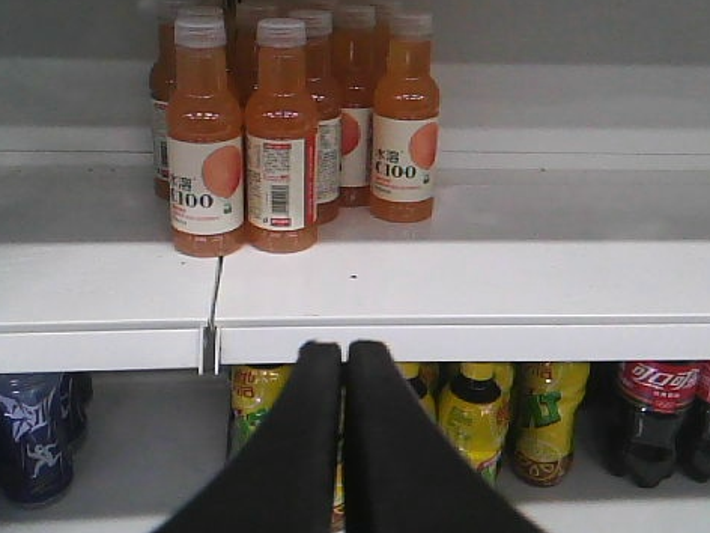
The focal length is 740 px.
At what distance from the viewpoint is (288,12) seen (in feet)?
2.118

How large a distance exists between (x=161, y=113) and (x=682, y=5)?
573 mm

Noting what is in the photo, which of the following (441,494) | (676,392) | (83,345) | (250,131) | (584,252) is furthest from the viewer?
(676,392)

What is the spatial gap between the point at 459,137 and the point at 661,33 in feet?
0.815

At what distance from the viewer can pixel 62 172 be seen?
79.8cm

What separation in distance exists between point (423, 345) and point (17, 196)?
1.446 feet

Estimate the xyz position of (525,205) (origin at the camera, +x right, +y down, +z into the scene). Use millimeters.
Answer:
(177, -64, 777)

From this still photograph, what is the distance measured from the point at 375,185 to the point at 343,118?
0.073 m

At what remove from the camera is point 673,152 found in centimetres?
89.1

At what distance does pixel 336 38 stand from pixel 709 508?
624 mm

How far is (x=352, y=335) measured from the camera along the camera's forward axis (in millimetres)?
561

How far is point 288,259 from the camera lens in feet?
2.104

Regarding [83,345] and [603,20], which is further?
[603,20]

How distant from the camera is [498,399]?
694 mm

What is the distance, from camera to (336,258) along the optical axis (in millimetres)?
649

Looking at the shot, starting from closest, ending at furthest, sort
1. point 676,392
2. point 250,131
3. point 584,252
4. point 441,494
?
point 441,494
point 250,131
point 584,252
point 676,392

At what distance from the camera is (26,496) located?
76.4cm

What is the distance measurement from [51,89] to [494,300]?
0.525 metres

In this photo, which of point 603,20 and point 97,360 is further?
point 603,20

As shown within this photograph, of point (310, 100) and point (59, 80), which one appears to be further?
point (59, 80)

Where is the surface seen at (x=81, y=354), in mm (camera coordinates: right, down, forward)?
(-196, 63, 541)

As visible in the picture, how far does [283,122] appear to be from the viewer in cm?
60.1

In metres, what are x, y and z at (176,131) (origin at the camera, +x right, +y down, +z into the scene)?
(-0.144, -0.109, 0.593)
